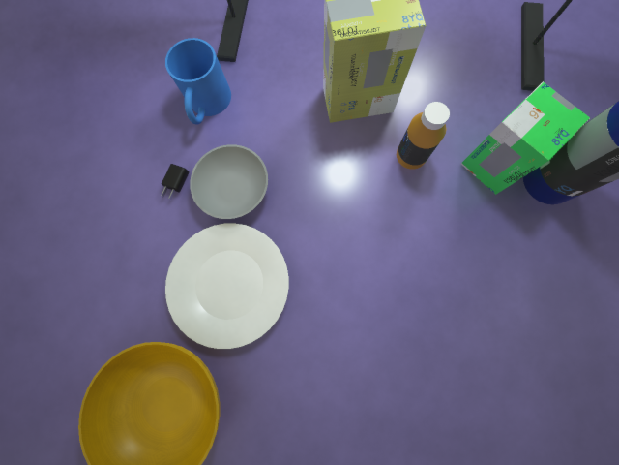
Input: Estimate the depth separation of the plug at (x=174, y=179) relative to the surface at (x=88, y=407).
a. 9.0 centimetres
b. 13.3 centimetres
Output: a.
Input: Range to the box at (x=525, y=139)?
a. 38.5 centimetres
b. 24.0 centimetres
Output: a.
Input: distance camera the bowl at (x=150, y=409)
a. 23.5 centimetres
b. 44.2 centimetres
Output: b.
